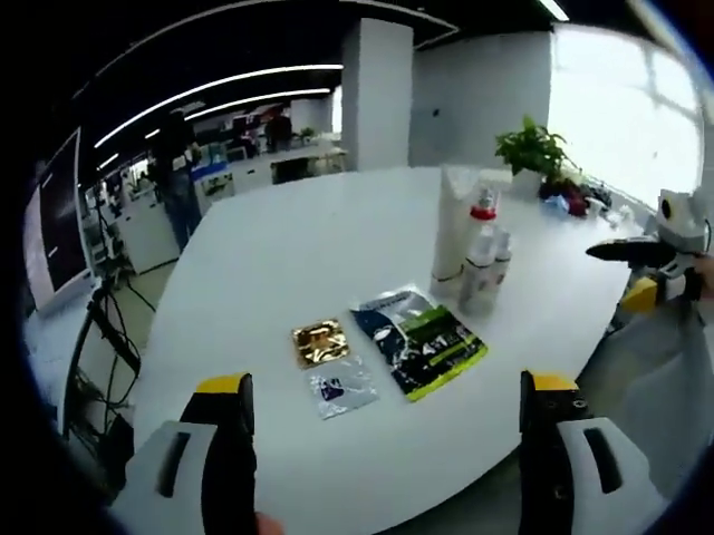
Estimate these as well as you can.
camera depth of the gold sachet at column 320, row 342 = 275 millimetres
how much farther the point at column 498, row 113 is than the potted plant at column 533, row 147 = 1180 millimetres
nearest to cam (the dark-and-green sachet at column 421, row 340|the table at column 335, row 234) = The dark-and-green sachet
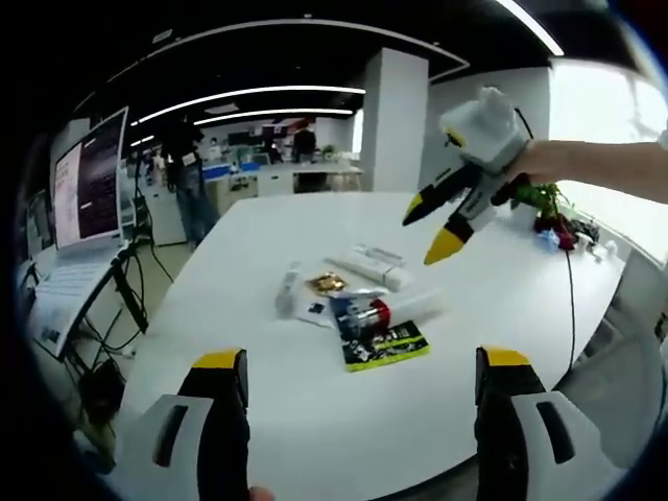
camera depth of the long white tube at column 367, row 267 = 427 millimetres
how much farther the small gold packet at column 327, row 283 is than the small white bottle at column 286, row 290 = 71 millimetres
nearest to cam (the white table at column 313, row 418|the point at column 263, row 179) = The white table at column 313, row 418
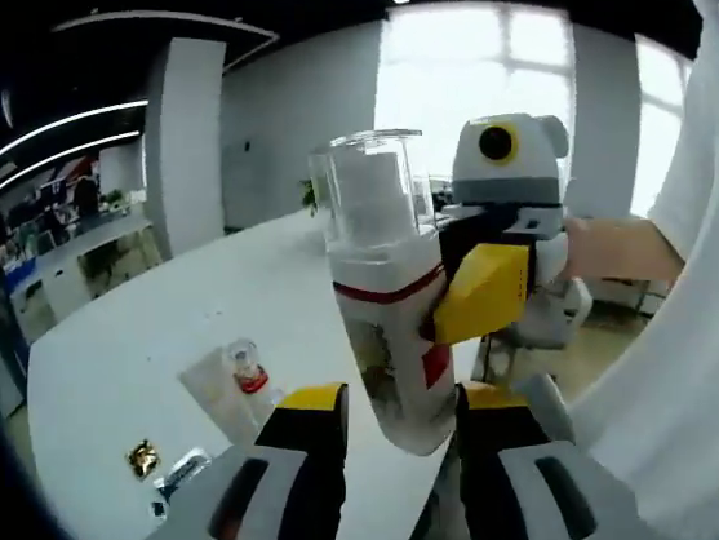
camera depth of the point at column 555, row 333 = 1035 millimetres
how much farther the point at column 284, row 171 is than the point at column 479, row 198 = 2596 millimetres
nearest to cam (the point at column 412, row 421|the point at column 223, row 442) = The point at column 412, row 421
